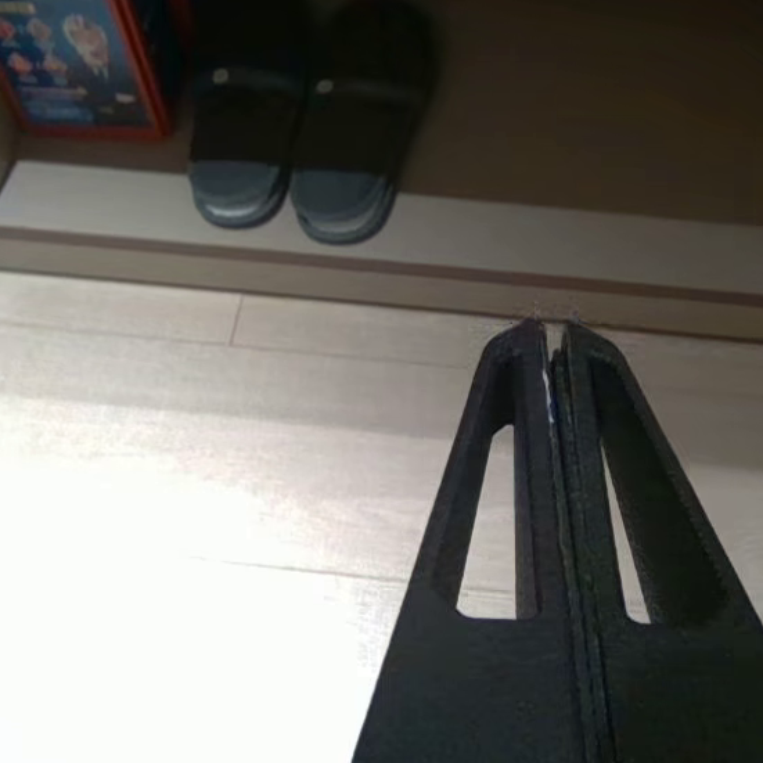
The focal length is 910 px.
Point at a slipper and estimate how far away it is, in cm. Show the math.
Location: (373, 83)
Endpoints: (308, 106), (413, 135)
Span in the image = sqrt((413 - 308)**2 + (135 - 106)**2) = 109 px
True span ~ 9.7 cm
Distance = focal length * true span / span in the image = 910 * 9.7 / 109 = 81.0 cm
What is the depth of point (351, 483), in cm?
75.3
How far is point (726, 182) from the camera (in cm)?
80.3
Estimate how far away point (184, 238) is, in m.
0.773
